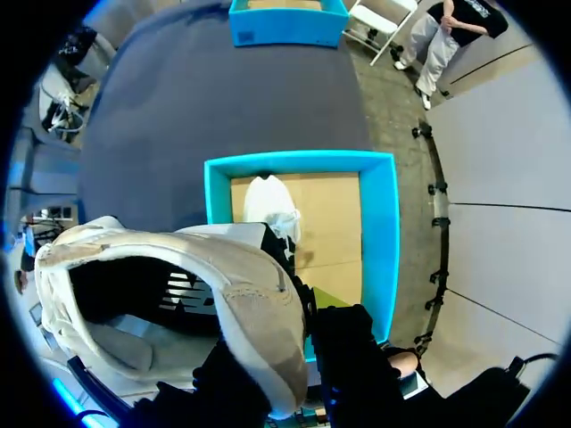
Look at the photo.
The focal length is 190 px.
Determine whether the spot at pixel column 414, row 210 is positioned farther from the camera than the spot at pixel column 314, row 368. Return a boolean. True
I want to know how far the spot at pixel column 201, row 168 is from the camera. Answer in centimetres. 37.0 centimeters
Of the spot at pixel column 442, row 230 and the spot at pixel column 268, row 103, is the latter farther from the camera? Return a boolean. False
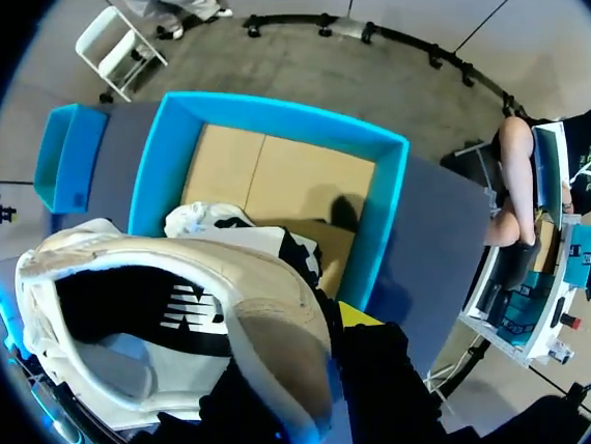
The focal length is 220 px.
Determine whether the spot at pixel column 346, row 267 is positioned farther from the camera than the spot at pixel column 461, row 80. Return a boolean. False
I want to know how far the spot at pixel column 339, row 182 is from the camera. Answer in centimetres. 38.3 centimeters
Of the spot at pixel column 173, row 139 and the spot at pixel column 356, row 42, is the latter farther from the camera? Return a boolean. True
